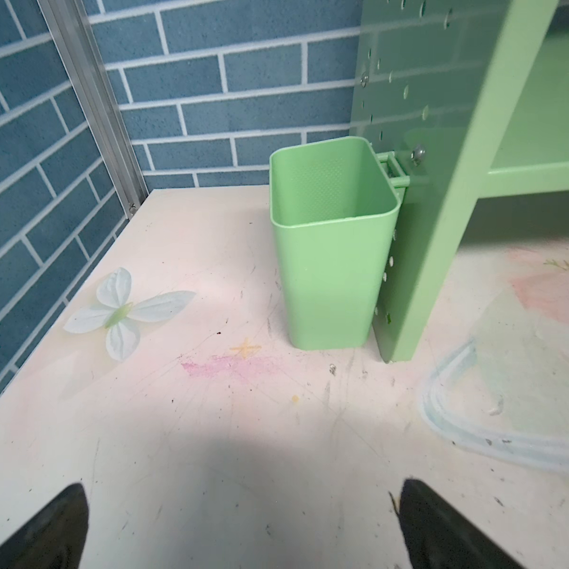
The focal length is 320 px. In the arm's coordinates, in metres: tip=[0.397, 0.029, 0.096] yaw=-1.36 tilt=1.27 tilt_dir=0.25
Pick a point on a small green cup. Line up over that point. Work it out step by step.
Small green cup: at (331, 235)
Spot straight below the gripper: (260, 562)
Gap right in the picture: about 0.050 m
Gap up in the picture: about 0.109 m
Picture right, in the arm's axes = (cos(yaw), sin(yaw)) = (cos(-1.36), sin(-1.36)) = (0.209, -0.978)
Picture up, in the arm's axes = (-sin(yaw), cos(yaw)) = (0.978, 0.209)
Move = gap right * picture right + gap up * picture up = 0.050 * (0.209, -0.978) + 0.109 * (0.978, 0.209) = (0.117, -0.026) m
New position = tip + move = (0.397, 0.029) + (0.117, -0.026) = (0.514, 0.003) m
Length of the move = sqrt(0.117^2 + (-0.026)^2) = 0.120 m
Lined up already (within 0.02 m)? 0.120 >= 0.02, so no
